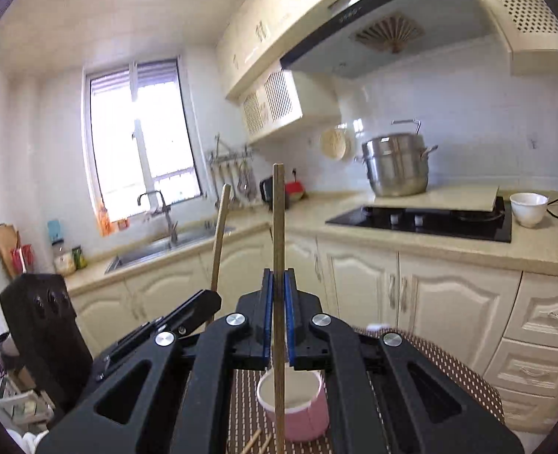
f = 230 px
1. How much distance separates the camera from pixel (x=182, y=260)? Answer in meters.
1.088 m
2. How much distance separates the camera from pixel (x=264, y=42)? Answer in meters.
1.017 m
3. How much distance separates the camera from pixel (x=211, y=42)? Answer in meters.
1.444 m
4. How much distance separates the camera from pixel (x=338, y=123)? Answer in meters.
1.311 m
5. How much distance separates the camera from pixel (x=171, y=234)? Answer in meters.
1.404 m
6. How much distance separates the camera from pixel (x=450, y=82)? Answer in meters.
0.649 m
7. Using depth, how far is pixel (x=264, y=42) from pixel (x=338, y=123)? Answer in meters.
0.691 m
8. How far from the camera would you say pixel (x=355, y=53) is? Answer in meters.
0.734 m
